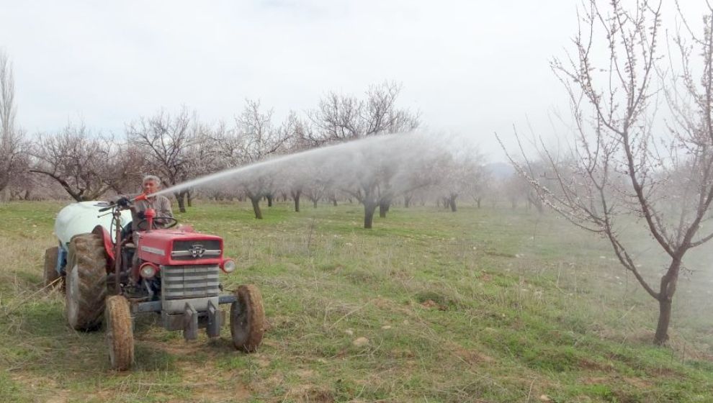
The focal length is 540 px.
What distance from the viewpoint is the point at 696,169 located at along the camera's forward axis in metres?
5.63

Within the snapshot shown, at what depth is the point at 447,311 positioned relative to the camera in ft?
23.3

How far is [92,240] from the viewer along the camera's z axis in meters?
5.75

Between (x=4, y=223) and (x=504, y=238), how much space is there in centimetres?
1837

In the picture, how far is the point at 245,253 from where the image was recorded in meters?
11.2

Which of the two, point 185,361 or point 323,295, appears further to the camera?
point 323,295

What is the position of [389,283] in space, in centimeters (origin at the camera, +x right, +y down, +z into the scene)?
(53, 129, 845)

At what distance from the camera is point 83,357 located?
509cm

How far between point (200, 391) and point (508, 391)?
2.53 metres

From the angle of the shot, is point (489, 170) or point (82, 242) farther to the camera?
point (489, 170)

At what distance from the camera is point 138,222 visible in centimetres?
591

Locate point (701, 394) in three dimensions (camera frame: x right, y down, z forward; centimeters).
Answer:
(288, 161, 450)

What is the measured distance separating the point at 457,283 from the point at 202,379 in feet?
16.1

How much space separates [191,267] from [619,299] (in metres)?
6.94

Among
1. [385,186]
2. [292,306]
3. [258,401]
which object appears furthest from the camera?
[385,186]

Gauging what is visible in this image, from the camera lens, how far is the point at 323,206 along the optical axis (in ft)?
172

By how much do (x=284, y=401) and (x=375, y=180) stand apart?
18542 millimetres

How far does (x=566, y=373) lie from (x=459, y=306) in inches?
89.6

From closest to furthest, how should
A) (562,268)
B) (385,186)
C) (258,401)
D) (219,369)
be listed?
(258,401) → (219,369) → (562,268) → (385,186)

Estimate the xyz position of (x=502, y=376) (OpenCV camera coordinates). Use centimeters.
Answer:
(130, 156, 479)

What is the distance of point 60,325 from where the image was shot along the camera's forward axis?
19.9ft

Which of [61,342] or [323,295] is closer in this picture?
[61,342]

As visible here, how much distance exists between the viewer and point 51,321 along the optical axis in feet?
20.4
